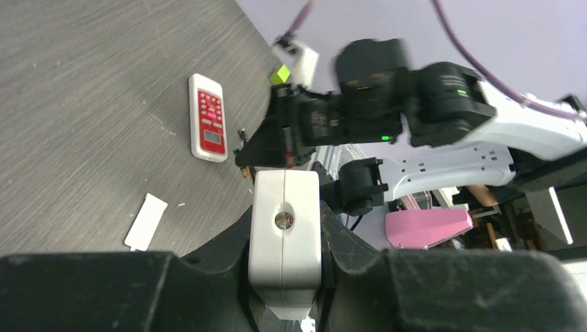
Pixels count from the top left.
From the look of it, the spot at pixel 482,153 is forty-six centimetres from the camera.
A straight line from the spot at pixel 324,36 to the spot at pixel 540,120 would be forty-five centimetres long.
The range from the camera to the spot at pixel 284,298 is eight centimetres.
The spot at pixel 137,43 and the spot at pixel 309,143 are twenty-seven centimetres apart.
The actual distance between the spot at pixel 482,153 and the spot at pixel 95,95 is close to fifty-three centimetres.
For the spot at pixel 324,36 versus the spot at pixel 540,120, closer to the camera is the spot at pixel 540,120.
The spot at pixel 309,143 is at a depth of thirty-six centimetres.
The camera sees the spot at pixel 95,95 at a depth of thirty-three centimetres.
